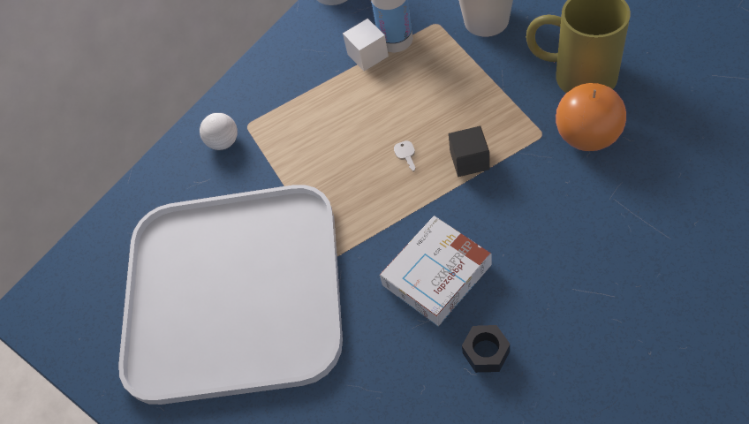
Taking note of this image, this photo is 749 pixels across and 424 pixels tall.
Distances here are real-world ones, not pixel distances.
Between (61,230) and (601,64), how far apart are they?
0.89 meters

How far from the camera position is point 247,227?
0.83 meters

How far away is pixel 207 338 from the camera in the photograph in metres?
0.77

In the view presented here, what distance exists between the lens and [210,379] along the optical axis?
2.449ft

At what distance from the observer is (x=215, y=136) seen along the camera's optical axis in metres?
0.87

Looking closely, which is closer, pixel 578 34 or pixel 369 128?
pixel 578 34

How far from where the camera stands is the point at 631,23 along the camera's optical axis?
91.6cm

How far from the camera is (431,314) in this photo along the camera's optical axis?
731 mm

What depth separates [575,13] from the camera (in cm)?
83.9

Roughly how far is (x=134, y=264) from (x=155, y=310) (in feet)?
0.20

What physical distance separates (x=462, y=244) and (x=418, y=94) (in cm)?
22.3

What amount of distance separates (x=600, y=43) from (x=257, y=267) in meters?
0.42

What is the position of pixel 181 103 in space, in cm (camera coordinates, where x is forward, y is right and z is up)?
(134.2, -33.8, 18.9)

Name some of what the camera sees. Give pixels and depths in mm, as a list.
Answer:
- key [405,153]: 856 mm
- ball [218,131]: 867 mm

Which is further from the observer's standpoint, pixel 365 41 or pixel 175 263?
pixel 365 41

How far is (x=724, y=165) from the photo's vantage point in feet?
2.62

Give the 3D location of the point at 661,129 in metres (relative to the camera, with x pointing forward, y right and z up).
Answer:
(0.831, 0.311, 0.090)

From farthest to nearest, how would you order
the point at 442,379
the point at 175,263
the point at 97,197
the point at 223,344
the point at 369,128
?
1. the point at 97,197
2. the point at 369,128
3. the point at 175,263
4. the point at 223,344
5. the point at 442,379
